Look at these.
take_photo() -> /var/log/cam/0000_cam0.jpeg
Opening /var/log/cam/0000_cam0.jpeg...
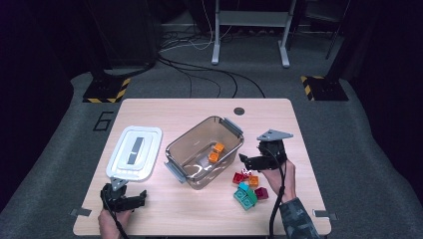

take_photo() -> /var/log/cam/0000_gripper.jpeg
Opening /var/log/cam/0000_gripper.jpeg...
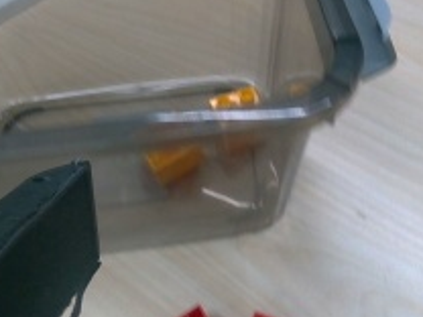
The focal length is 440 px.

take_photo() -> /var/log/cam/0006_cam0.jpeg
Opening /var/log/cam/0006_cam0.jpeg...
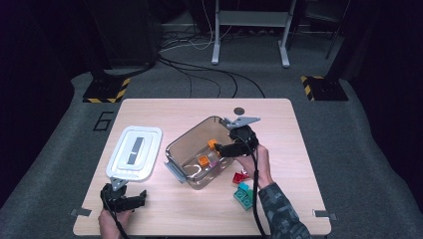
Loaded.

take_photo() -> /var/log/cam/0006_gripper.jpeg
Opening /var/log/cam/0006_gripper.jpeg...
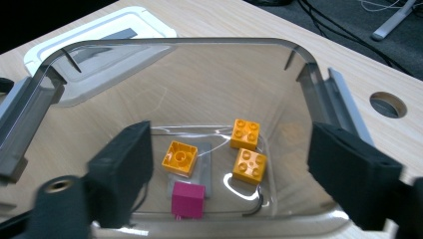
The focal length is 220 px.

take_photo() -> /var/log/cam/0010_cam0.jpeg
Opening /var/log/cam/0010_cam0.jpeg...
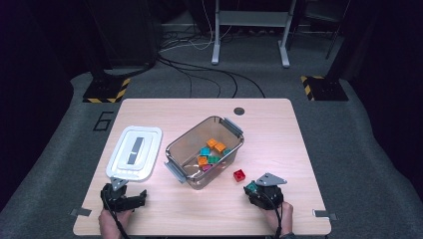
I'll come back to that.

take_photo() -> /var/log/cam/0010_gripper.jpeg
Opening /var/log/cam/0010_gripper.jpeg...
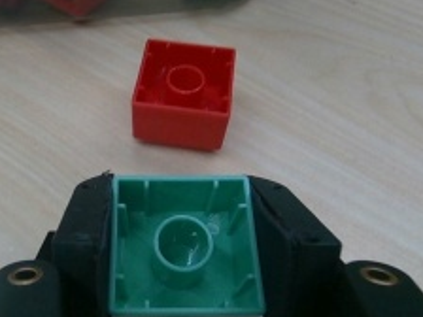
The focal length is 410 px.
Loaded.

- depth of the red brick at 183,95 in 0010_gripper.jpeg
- 138 mm
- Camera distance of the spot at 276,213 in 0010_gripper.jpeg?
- 84 mm
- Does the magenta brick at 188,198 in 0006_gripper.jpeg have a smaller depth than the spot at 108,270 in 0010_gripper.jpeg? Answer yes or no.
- no
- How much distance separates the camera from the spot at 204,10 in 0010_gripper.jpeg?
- 198 mm
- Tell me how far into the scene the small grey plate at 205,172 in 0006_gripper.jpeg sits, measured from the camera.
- 261 mm
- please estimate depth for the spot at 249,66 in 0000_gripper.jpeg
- 312 mm
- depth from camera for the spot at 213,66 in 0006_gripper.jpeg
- 223 mm
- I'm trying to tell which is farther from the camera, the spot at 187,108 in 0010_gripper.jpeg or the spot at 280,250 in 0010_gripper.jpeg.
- the spot at 187,108 in 0010_gripper.jpeg
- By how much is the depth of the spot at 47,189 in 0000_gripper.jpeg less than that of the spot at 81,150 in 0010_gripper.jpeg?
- 68 mm
